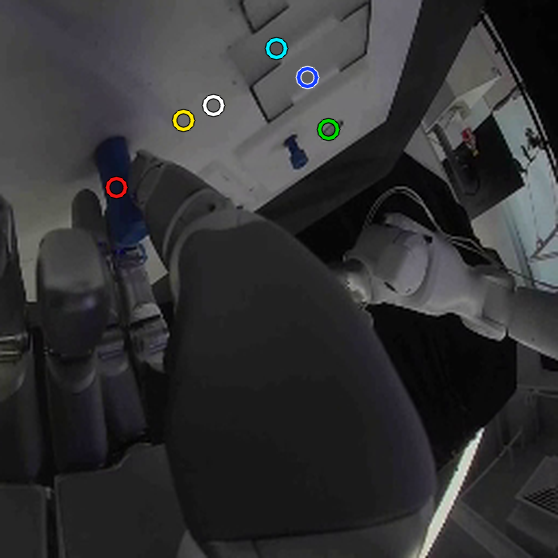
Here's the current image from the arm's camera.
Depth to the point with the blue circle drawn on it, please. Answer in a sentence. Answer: The point with the blue circle drawn on it appears at a camera distance of 141 mm.
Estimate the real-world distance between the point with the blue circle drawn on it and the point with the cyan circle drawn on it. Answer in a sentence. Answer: The Euclidean distance from the point with the blue circle drawn on it to the point with the cyan circle drawn on it measures 32 mm.
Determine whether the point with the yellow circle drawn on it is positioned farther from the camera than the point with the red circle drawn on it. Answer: Yes.
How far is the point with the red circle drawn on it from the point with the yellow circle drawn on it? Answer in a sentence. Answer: The real-world distance between the point with the red circle drawn on it and the point with the yellow circle drawn on it is approximately 53 mm.
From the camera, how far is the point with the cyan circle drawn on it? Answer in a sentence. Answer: Relative to the camera, the point with the cyan circle drawn on it sits at a depth of 113 mm.
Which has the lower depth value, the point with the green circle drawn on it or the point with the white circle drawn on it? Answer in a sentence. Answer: Of the point with the green circle drawn on it and the point with the white circle drawn on it, the camera is closer to the point with the white circle drawn on it.
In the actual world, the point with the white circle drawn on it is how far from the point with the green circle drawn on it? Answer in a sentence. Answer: The real-world distance between the point with the white circle drawn on it and the point with the green circle drawn on it is approximately 134 mm.
